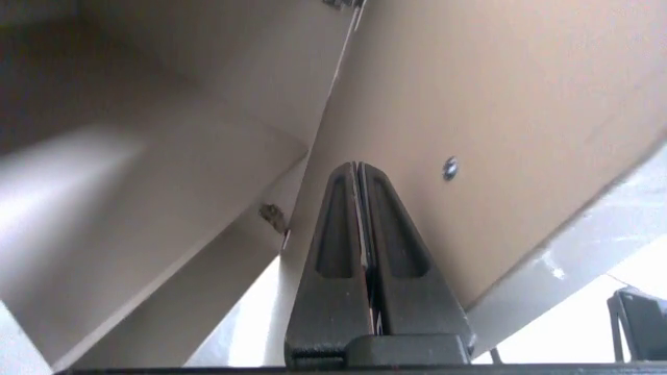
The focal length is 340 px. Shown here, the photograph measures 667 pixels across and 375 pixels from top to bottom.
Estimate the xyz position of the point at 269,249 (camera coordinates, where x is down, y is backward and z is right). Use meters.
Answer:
(0.108, -0.640, -0.118)

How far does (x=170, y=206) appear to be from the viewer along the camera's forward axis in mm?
324

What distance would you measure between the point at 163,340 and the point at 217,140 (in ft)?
0.93

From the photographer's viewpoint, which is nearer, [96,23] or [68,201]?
[68,201]

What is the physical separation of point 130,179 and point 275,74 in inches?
9.11

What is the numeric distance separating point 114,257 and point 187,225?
0.07m

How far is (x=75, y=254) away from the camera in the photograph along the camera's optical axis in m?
0.26

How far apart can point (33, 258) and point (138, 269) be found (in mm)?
67

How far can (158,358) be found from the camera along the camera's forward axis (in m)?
0.44

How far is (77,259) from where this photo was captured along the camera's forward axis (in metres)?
0.25

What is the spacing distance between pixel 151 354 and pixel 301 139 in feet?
1.17

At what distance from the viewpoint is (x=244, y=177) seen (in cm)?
39.9

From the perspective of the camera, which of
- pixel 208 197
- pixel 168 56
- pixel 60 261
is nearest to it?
pixel 60 261

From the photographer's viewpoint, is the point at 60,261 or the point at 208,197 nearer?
the point at 60,261

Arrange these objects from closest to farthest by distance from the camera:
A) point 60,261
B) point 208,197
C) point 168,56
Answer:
point 60,261, point 208,197, point 168,56

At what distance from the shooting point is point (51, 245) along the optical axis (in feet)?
0.83

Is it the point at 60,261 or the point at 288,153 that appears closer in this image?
the point at 60,261

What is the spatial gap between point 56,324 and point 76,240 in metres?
0.07

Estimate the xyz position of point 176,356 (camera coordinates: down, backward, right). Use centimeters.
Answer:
(22.3, -45.6, -21.0)

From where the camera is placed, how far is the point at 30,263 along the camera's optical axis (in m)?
0.24

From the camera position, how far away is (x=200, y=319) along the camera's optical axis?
1.647ft

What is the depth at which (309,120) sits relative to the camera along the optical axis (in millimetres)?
484

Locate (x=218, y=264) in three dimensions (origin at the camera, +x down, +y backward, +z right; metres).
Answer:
(0.121, -0.572, -0.192)
